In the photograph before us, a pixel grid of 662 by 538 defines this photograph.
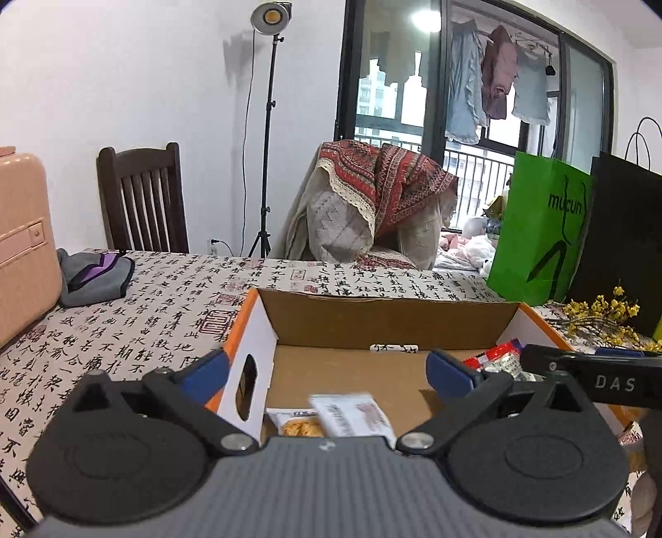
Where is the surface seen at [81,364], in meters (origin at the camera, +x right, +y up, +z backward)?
(-0.279, -0.100, -0.256)

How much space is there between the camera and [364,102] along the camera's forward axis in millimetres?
1880

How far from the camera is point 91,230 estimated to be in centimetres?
59.3

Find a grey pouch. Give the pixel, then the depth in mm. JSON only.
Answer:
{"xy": [93, 279], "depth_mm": 402}

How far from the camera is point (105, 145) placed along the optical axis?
58.7cm

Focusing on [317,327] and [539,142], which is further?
[539,142]

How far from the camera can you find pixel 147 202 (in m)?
0.81

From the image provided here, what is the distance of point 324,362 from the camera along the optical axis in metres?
0.33

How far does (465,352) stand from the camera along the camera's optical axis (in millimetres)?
356

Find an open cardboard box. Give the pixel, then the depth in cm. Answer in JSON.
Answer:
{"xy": [385, 321], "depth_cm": 33.9}

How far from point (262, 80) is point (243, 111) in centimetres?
21.5

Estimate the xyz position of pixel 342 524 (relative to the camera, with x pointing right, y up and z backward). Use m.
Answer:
(0.002, -0.040, -0.038)

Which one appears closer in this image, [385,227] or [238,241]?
[385,227]

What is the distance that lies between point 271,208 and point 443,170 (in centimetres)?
95.9

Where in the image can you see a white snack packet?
(352, 416)

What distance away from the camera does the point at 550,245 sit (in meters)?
0.44

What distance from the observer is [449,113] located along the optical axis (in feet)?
7.03

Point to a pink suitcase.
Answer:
(20,243)

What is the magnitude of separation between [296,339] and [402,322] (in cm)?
12.2

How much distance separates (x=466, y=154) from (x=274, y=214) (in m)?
2.66

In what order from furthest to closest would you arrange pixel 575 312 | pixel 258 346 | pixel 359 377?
pixel 575 312
pixel 359 377
pixel 258 346

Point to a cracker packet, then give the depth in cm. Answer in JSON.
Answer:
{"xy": [296, 424], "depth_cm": 21.6}
